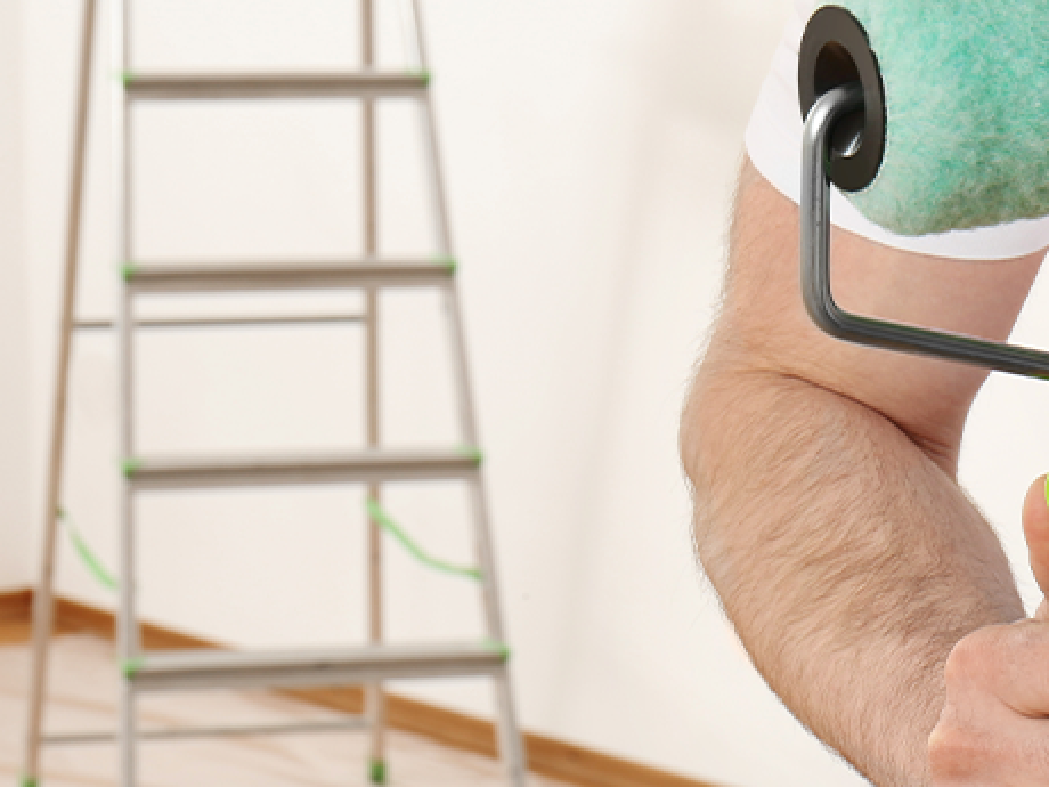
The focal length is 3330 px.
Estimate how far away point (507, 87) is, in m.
4.015
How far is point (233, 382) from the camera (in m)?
4.554
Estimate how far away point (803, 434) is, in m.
1.486
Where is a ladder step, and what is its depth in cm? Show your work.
Location: (311, 664)
Edges: (124, 674), (502, 655)
Apparent size = √((502 - 124)² + (674 - 655)²) = 378 px
Real size ≈ 36.2 cm
Distance from the camera = focal length × real size / apparent size = 3330 × 36.2 / 378 = 318.9 cm
